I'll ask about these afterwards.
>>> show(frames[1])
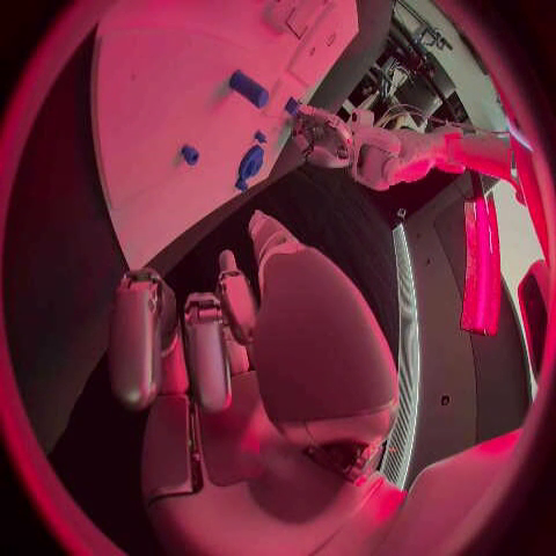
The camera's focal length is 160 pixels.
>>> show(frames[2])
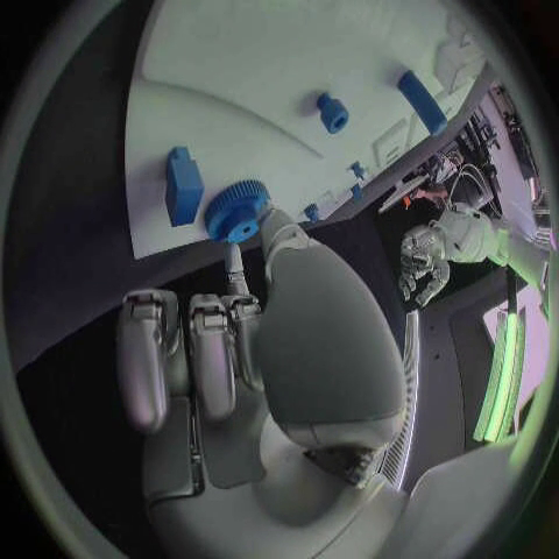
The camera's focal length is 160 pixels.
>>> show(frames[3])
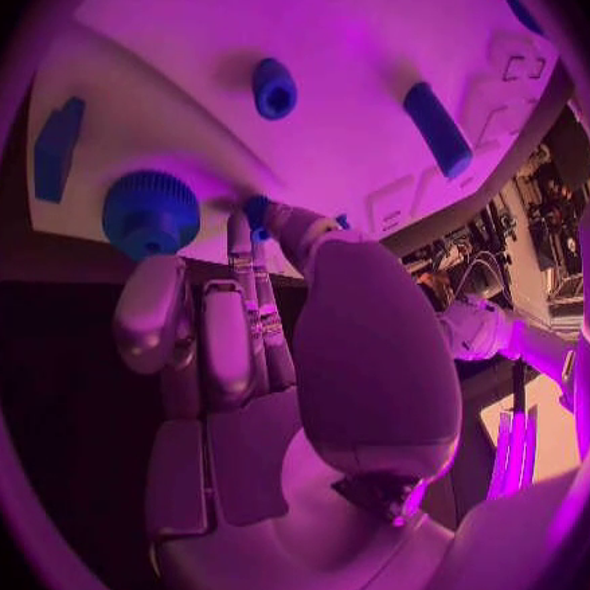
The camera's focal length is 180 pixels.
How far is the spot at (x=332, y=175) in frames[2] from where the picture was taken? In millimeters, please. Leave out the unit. 172
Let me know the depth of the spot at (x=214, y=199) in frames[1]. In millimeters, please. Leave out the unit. 256
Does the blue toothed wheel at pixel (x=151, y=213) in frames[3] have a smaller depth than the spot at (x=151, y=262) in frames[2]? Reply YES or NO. YES
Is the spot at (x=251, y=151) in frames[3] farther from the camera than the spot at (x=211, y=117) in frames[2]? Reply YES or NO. YES
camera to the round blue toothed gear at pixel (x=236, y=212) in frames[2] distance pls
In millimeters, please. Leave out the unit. 109
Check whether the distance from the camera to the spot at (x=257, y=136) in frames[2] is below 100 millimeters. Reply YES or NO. YES
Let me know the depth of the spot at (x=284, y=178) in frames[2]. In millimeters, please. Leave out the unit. 128
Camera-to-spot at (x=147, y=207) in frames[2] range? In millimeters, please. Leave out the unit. 74
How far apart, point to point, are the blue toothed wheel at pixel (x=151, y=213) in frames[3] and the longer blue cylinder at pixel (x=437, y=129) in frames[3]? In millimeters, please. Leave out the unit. 136
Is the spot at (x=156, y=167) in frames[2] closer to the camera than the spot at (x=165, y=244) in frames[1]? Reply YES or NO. YES
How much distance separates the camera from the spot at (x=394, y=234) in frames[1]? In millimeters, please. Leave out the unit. 2141
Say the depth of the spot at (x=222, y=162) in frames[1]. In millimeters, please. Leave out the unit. 198
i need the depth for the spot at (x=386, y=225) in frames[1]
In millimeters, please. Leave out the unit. 2110
